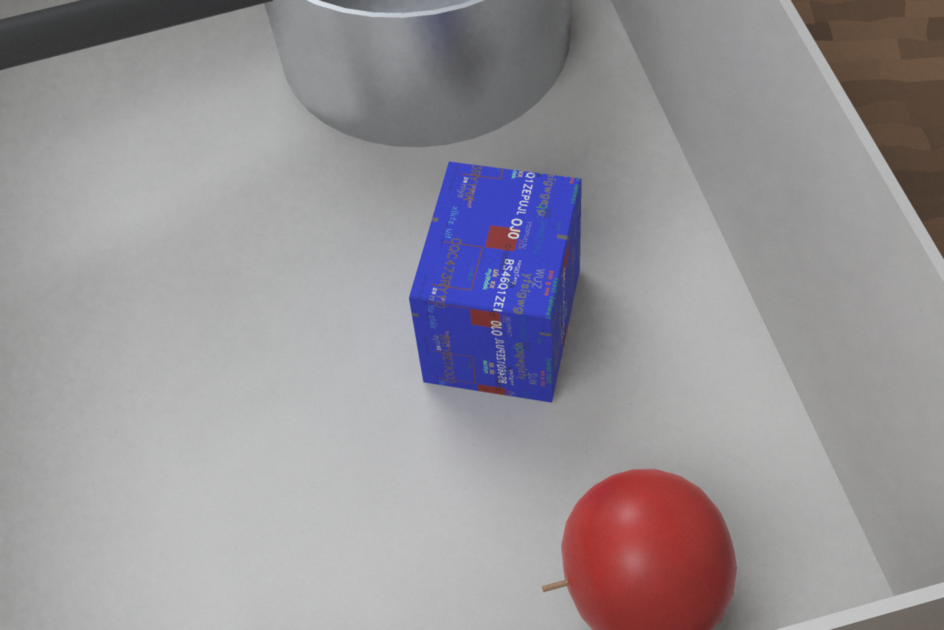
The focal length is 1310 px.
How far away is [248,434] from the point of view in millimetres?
604

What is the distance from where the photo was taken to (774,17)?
51.5 cm

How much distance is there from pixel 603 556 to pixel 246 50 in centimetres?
39.3

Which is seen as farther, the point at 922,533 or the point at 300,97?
the point at 300,97

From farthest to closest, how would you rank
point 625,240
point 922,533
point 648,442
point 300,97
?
point 300,97 → point 625,240 → point 648,442 → point 922,533

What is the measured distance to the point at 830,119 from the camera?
1.598 ft

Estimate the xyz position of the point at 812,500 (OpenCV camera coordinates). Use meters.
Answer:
(0.148, 0.081, 0.569)

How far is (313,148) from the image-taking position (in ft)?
2.30

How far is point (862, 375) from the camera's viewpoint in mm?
518

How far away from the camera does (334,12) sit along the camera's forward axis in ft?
2.04

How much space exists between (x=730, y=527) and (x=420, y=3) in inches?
14.12

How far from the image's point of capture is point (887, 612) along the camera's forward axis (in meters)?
0.37

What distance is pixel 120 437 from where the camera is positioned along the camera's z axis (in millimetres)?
607

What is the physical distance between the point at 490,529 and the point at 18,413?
0.761 ft

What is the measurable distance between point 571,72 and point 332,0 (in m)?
0.15

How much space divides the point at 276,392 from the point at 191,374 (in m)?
0.04

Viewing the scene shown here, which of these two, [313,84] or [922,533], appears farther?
[313,84]

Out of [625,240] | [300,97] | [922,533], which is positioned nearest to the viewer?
[922,533]

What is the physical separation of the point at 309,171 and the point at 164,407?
6.04 inches

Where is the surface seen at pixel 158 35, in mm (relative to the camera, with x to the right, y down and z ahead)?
(-181, -161, 756)

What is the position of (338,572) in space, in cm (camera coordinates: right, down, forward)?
(-5.8, 11.1, 56.3)

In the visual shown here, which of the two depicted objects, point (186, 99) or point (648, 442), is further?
point (186, 99)

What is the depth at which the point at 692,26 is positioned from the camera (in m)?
0.62
